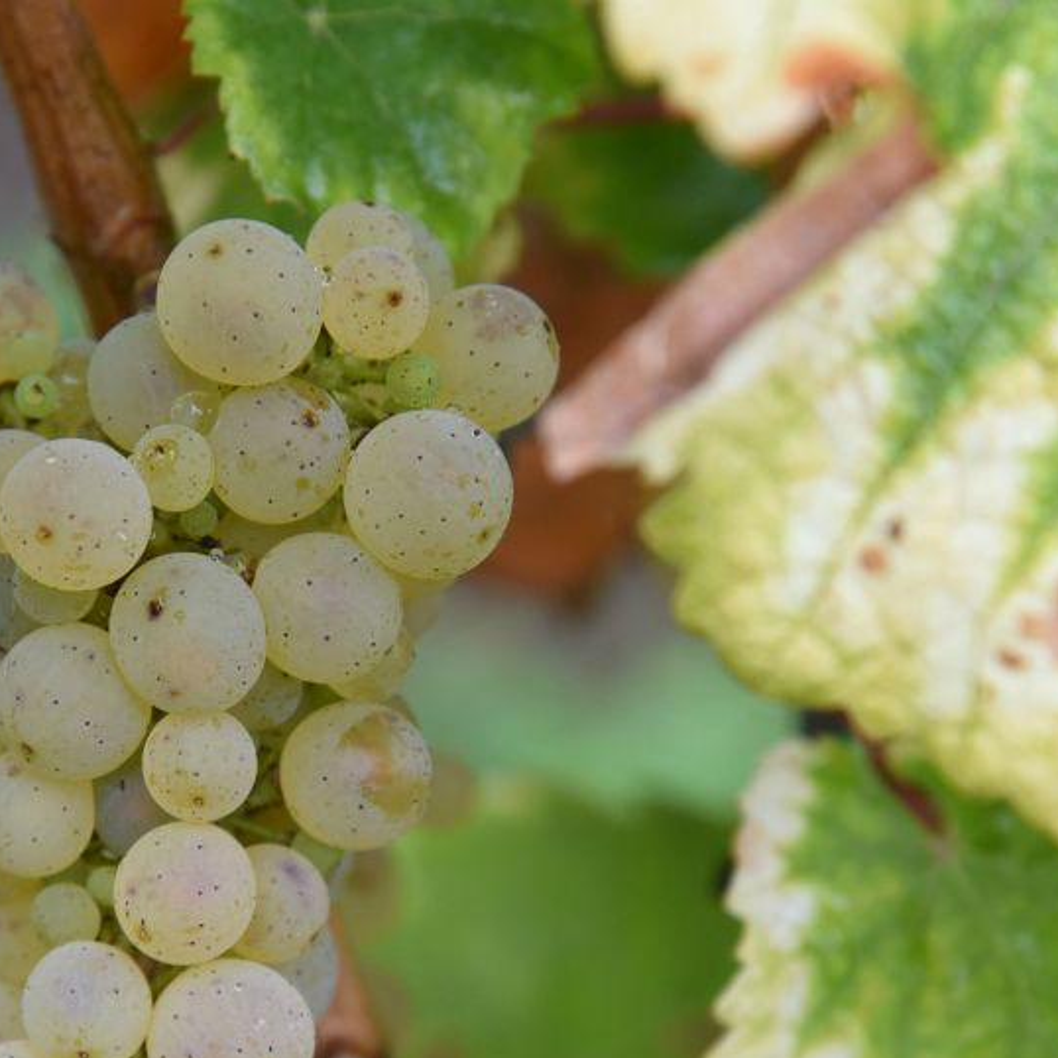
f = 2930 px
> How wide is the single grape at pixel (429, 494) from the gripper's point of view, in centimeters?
about 1.4 centimeters
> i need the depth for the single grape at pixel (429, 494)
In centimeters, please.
about 23.5 centimeters
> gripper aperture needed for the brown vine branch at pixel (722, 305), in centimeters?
about 0.7 centimeters
